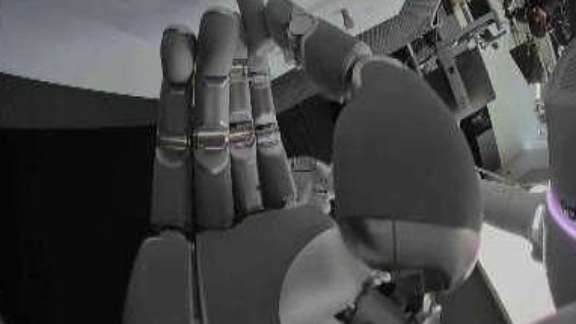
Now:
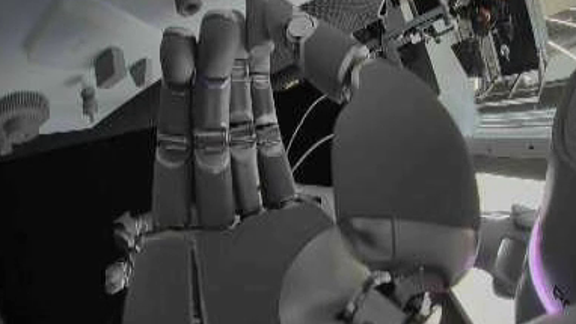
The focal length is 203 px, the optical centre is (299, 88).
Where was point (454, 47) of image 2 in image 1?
[513, 52]
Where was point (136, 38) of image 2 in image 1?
hidden
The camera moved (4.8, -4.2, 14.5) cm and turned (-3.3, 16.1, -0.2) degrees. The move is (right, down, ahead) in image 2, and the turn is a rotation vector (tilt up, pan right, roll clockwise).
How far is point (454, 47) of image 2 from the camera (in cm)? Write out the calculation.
In image 1: (513, 52)
Lens distortion: too large to triangulate
Depth ≈ 268.4 cm
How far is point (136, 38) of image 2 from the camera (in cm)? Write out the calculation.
In image 1: hidden, so can't triangulate
Depth ≈ 12.1 cm
